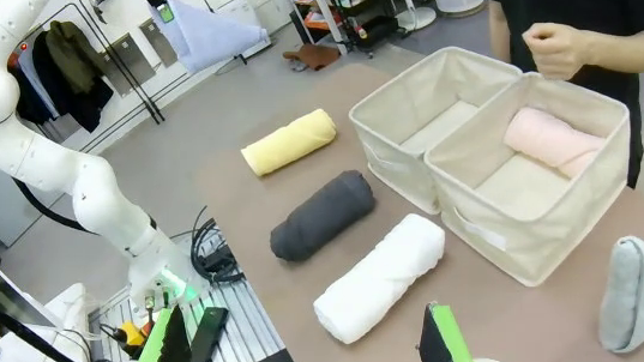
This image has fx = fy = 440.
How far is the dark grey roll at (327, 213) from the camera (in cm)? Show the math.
Actual span ≈ 20.7 cm
Edges: (274, 253), (367, 184)
Apparent span = √((367 - 274)² + (253 - 184)²) = 116 px
Distance = focal length × actual span / apparent span = 440 × 20.7 / 116 = 78.5 cm
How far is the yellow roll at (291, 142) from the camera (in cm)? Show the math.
Actual span ≈ 21.1 cm
Edges: (249, 165), (332, 121)
Apparent span = √((332 - 249)² + (165 - 121)²) = 94 px
Distance = focal length × actual span / apparent span = 440 × 21.1 / 94 = 98.8 cm
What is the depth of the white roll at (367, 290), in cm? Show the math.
Actual span ≈ 21.9 cm
Edges: (328, 330), (434, 224)
Apparent span = √((434 - 328)² + (330 - 224)²) = 150 px
Distance = focal length × actual span / apparent span = 440 × 21.9 / 150 = 64.2 cm
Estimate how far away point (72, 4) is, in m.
3.31
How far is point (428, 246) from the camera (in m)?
0.62
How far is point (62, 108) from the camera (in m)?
3.51
